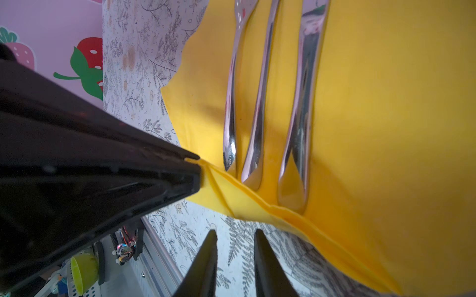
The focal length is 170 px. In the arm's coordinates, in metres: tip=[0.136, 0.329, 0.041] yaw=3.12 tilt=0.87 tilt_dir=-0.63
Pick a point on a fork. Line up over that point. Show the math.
Fork: pixel (230, 152)
Spot straight below the gripper: (260, 224)
Offset right in the picture ≈ -0.024 m
Offset up in the picture ≈ 0.045 m
Picture right, in the arm's axes = (cos(yaw), sin(yaw)) = (cos(3.12), sin(3.12)) = (-1.000, 0.022)
Picture up, in the arm's axes = (-sin(yaw), cos(yaw)) = (-0.022, -1.000)
Move = offset right · picture right + offset up · picture up = -0.024 · (-1.000, 0.022) + 0.045 · (-0.022, -1.000) = (0.023, -0.046) m
New position = tip + move = (0.136, 0.329) + (0.023, -0.046) = (0.159, 0.283) m
Distance to move = √(0.023² + (-0.046)²) = 0.051 m
Lined up already (within 0.02 m)? 0.051 ≥ 0.02, so no
